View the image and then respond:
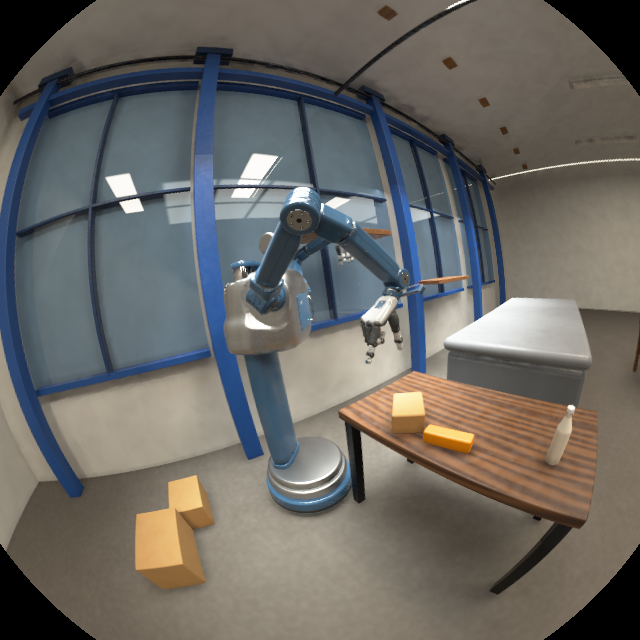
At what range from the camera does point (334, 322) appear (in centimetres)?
244.2

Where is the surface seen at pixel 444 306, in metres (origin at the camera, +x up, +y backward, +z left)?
(0.243, -3.825, -2.239)

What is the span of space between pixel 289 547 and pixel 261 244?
1.726 metres

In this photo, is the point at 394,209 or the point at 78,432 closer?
the point at 78,432

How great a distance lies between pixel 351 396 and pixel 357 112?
13.158ft

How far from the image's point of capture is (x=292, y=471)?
128.2 centimetres

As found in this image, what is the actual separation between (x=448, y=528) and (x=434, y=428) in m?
0.853

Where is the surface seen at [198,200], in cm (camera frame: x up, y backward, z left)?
(91.0, -146.7, 92.5)

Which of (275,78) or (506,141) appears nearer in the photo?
(275,78)

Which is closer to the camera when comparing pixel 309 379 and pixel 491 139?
pixel 309 379

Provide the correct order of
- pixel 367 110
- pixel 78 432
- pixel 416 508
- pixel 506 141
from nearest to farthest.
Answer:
1. pixel 416 508
2. pixel 78 432
3. pixel 367 110
4. pixel 506 141

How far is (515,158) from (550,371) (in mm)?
7092

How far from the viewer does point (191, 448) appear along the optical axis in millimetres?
1803

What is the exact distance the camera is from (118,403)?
1.444 m

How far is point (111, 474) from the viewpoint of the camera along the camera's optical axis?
51.60 inches

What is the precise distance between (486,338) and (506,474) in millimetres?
1382

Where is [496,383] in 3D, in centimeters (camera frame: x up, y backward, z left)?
(-49.7, -143.3, -138.0)

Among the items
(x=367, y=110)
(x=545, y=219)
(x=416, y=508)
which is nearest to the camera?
(x=416, y=508)

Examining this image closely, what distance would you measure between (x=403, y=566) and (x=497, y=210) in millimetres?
9459

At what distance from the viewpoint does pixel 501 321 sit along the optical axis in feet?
6.392

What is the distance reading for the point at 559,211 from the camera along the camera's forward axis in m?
4.048

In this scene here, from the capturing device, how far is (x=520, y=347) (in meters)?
1.245

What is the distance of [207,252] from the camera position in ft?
5.093
